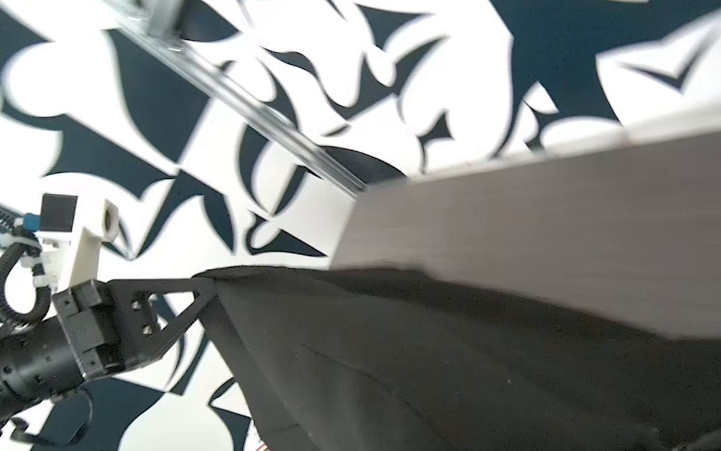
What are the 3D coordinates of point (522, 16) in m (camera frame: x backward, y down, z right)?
(-0.402, -0.180, 0.153)

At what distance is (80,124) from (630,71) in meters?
0.721

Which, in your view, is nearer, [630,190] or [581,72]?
[630,190]

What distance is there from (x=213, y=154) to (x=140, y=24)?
194 mm

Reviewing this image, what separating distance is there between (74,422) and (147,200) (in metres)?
0.336

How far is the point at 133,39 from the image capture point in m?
0.717

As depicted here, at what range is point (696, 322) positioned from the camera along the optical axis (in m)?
0.277

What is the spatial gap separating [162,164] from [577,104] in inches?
24.48

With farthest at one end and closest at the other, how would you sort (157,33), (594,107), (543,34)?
(157,33) → (594,107) → (543,34)

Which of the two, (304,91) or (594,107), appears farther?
(304,91)

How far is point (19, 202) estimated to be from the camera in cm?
63.4

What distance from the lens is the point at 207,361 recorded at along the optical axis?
2.446 ft

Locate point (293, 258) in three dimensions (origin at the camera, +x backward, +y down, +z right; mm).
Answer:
(-833, 66, -129)

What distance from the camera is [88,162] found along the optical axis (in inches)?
26.69

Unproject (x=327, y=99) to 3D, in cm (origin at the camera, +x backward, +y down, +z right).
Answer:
(-67.9, -17.7, -4.8)

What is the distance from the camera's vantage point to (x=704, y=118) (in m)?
0.363

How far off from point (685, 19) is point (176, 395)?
0.814 metres

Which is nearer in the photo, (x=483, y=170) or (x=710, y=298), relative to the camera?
(x=710, y=298)

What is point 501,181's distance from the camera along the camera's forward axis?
20.68 inches

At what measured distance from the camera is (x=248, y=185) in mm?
796

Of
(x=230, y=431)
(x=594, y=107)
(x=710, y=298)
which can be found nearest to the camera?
(x=710, y=298)

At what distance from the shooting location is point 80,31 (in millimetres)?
686

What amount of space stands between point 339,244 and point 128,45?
1.429ft
